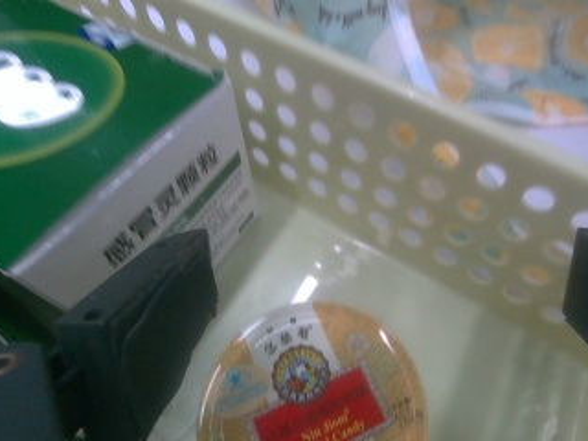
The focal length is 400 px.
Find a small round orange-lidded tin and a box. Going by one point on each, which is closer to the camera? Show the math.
Small round orange-lidded tin: at (315, 381), depth ≈ 12.4 cm
Box: at (103, 164), depth ≈ 9.7 cm
Depths: 9.7 < 12.4
Closer to the camera: box
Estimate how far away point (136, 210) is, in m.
0.108
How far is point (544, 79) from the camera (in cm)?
25.4
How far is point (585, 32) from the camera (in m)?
0.267
